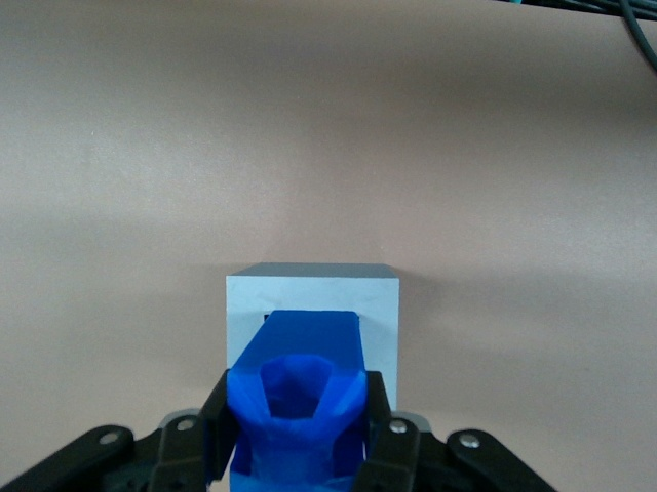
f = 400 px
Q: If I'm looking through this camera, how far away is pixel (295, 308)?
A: Around 20.7 cm.
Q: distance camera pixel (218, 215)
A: Around 28.7 cm.
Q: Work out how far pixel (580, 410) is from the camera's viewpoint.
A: Around 28.5 cm.
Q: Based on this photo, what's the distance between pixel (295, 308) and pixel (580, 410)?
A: Around 23.2 cm.
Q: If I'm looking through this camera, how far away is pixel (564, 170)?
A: Around 28.3 cm.
